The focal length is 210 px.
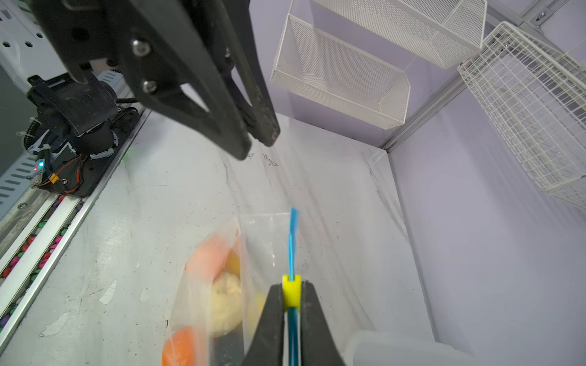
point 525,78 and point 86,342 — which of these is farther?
point 525,78

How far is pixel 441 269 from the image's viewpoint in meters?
0.498

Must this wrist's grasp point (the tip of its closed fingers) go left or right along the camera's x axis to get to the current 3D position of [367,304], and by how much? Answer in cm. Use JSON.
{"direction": "right", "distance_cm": 16.6}

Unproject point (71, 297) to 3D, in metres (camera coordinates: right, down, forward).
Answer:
(-0.307, 0.159, 0.288)

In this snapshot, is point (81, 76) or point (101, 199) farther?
point (101, 199)

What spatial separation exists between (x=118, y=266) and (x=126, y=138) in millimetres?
239

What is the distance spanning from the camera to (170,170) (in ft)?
1.399

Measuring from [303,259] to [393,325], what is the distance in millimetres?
229

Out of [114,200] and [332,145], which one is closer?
[114,200]

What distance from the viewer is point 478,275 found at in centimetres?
42.8

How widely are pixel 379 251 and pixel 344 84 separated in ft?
1.375

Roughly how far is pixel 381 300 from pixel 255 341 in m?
0.488

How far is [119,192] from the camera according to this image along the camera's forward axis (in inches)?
14.71

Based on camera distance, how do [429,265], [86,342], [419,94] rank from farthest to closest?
1. [419,94]
2. [429,265]
3. [86,342]

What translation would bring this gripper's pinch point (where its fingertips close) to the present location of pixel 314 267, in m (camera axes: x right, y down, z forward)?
(0.053, 0.129, 0.339)

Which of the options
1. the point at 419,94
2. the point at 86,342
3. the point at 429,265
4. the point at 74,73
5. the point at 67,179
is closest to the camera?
the point at 74,73

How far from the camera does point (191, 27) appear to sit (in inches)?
3.25

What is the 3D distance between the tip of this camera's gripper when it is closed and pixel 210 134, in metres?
0.083

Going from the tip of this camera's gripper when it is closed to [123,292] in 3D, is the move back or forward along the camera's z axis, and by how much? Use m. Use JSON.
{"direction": "forward", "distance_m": 0.216}

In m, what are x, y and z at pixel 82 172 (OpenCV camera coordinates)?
(-0.363, -0.008, 0.360)

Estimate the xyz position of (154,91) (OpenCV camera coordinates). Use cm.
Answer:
(-7.3, -4.3, 11.1)

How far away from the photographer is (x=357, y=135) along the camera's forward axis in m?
0.723

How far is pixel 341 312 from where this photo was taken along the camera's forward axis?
16.05 inches

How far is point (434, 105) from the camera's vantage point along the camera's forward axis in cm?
60.9

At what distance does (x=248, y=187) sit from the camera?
47.0 cm

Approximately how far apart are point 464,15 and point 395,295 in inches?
21.90

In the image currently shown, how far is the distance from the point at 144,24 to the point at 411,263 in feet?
2.094
